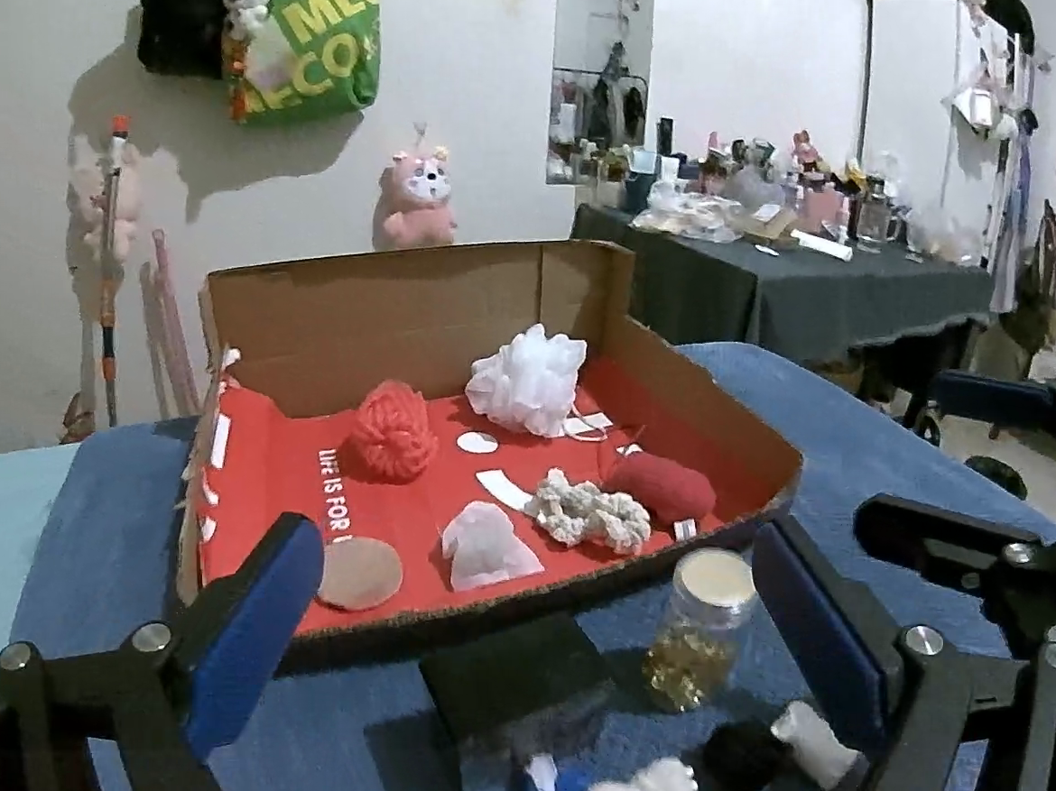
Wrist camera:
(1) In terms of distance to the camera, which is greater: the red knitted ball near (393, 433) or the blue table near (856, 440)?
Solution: The blue table.
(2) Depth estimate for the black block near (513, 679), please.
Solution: 18.4 centimeters.
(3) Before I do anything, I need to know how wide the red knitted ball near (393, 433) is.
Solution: 6.2 centimeters.
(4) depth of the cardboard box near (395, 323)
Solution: 45.1 centimeters.
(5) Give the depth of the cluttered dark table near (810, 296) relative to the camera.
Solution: 95.9 centimeters.
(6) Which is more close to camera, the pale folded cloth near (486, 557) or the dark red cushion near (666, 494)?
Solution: The pale folded cloth.
